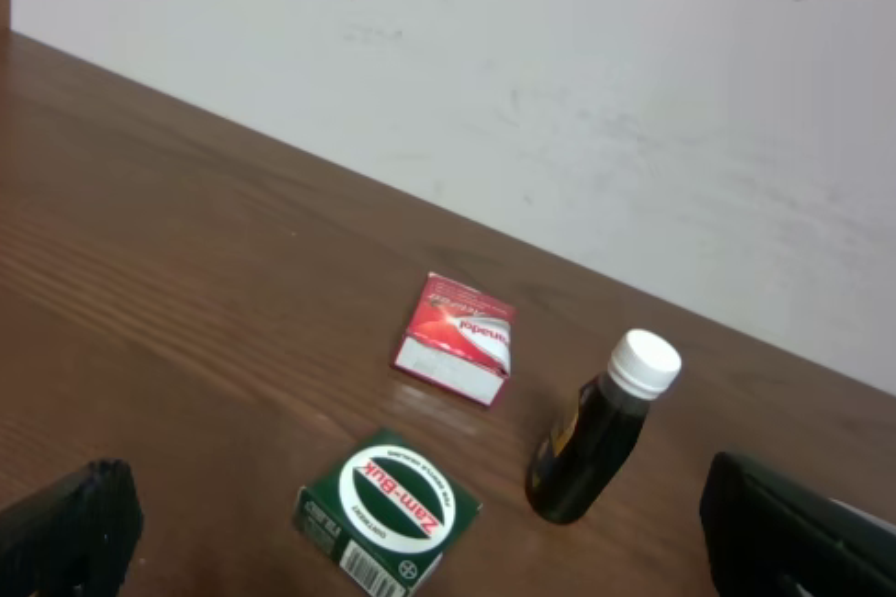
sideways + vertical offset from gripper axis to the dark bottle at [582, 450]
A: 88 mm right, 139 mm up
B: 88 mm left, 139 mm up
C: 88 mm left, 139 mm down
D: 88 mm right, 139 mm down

D

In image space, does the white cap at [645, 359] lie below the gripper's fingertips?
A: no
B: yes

A

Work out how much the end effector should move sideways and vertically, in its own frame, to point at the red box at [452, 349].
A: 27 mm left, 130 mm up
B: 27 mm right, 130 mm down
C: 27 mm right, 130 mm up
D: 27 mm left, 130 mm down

B

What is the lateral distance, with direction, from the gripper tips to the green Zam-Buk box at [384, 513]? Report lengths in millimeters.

10 mm left

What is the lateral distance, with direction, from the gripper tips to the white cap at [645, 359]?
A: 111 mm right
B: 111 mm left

A

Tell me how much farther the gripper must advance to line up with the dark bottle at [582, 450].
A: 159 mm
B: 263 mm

A

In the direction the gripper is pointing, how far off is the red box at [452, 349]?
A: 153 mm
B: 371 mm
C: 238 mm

C

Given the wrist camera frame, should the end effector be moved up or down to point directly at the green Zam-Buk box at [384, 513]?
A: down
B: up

A

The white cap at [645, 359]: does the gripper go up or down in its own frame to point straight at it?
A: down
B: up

A

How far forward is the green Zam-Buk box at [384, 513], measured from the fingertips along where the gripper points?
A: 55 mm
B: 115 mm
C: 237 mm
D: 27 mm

B

